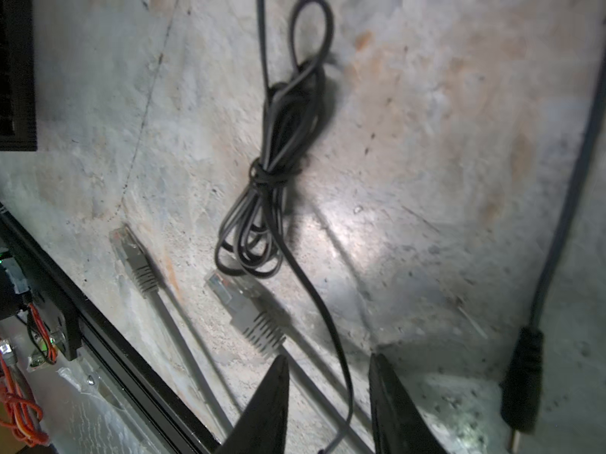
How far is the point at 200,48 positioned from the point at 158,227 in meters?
0.09

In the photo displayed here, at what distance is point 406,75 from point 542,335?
0.07m

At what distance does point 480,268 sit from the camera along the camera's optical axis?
0.218 feet

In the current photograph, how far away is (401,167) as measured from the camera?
0.234ft

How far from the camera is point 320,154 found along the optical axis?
0.09 m

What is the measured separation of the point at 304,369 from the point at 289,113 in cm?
9.9

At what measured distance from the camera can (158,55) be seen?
4.54 inches

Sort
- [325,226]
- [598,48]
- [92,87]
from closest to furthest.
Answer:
[598,48] → [325,226] → [92,87]

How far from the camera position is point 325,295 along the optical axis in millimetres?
98

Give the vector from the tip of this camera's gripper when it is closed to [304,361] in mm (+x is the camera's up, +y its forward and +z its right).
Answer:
(-6, 19, -8)

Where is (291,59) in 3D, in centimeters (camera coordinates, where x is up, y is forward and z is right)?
(5.0, 8.1, -0.3)

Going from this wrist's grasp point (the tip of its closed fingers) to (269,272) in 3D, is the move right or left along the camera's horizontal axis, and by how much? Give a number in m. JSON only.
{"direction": "left", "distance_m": 0.022}

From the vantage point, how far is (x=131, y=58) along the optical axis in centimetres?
12.6

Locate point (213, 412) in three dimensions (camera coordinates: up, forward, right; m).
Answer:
(-0.096, 0.149, -0.048)

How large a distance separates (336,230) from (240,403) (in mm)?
122

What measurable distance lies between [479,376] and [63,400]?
0.52 m

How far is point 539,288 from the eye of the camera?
0.196ft

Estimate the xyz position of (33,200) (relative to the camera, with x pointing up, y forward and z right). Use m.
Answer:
(0.022, 0.249, -0.233)

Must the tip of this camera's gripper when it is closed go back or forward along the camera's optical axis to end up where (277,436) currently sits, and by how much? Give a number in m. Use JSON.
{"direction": "back", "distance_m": 0.017}

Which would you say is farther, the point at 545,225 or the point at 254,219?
the point at 254,219

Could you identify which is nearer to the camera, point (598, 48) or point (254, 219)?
point (598, 48)

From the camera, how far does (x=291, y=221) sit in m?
0.10

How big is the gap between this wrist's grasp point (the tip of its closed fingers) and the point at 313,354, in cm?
1.6

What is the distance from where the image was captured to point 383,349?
0.09 meters

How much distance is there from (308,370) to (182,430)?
15.9 cm

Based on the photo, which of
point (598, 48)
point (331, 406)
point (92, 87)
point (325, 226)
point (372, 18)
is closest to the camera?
point (598, 48)

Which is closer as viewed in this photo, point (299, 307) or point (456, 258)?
point (456, 258)
